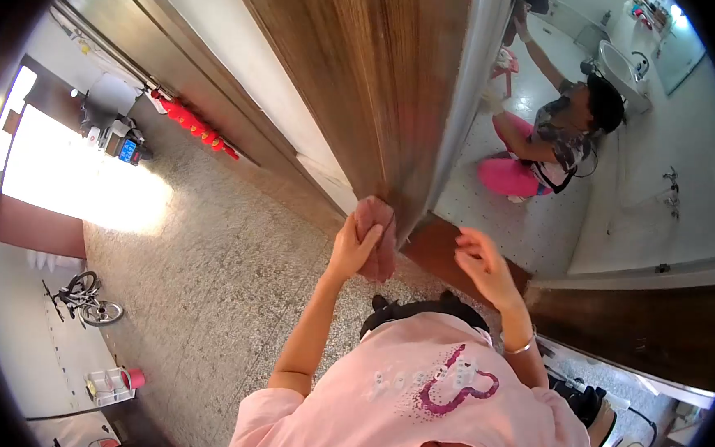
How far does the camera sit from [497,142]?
154.2 cm

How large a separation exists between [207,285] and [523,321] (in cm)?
195.0

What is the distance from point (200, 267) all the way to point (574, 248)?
2.74 meters

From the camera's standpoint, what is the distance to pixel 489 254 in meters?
0.35

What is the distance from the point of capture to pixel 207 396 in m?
1.48

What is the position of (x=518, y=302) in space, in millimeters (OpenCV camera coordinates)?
(241, 117, 310)

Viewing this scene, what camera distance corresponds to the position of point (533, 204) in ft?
4.62

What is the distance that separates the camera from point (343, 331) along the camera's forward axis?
1433 mm

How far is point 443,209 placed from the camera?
1484mm

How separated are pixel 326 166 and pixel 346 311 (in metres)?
1.11

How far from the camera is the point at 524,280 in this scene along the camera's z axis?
51.05 inches

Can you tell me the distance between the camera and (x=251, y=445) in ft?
0.56

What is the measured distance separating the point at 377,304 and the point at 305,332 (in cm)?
109.6

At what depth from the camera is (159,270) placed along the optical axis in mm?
1822

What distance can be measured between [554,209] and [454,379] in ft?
5.54

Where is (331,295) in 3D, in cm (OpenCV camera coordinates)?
(-4.5, 12.2, 41.8)

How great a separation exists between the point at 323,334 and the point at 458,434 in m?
0.30

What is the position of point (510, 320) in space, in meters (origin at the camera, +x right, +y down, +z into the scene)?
(0.227, 0.143, 0.307)
